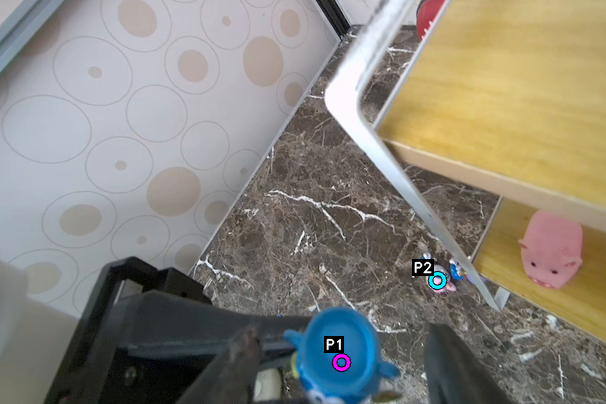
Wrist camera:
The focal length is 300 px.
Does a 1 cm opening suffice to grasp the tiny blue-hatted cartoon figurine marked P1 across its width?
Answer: No
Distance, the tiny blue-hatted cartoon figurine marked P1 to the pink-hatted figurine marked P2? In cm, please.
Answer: 30.4 cm
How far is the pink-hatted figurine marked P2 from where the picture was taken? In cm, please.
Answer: 36.4 cm
